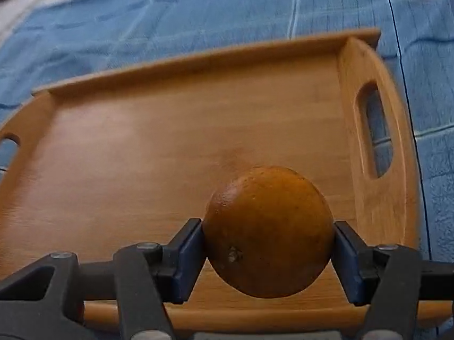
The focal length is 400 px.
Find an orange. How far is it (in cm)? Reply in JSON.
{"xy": [268, 230], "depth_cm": 11.6}
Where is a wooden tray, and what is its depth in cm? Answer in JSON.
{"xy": [120, 156], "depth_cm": 30.5}
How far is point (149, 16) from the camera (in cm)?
50.0
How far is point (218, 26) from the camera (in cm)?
44.0
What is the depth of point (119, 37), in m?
0.47
